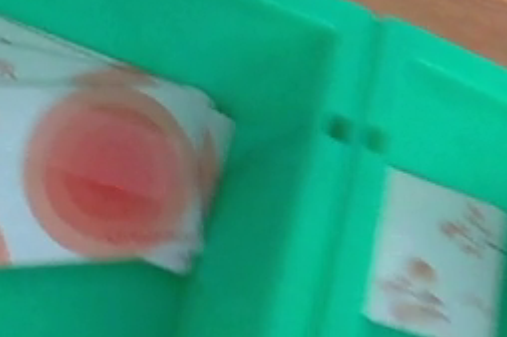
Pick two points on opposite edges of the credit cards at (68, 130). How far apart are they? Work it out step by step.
True size: about 6.8 cm
Edges: (21, 264), (96, 54)
Size in pixels = sqrt((96 - 21)^2 + (264 - 54)^2) = 223 px
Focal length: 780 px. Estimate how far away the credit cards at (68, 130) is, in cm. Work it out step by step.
Distance = focal length * true size / size in pixels = 780 * 6.8 / 223 = 23.8 cm
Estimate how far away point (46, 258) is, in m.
0.229
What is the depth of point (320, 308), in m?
0.177
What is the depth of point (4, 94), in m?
0.235
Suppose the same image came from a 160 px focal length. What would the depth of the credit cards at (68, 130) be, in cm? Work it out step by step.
Distance = focal length * true size / size in pixels = 160 * 6.8 / 223 = 4.9 cm
